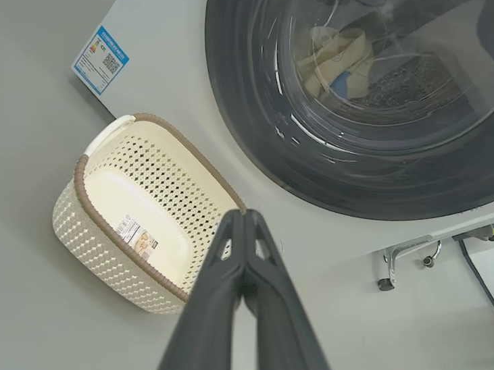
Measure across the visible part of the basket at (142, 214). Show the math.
Physical span ≈ 24.3 cm
Opposite edges: (100, 278), (190, 144)
Span in pixels = √((190 − 100)² + (278 − 144)²) = 161 px
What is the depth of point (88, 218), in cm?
37.9
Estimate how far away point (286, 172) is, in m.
0.498
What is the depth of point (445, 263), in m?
2.290
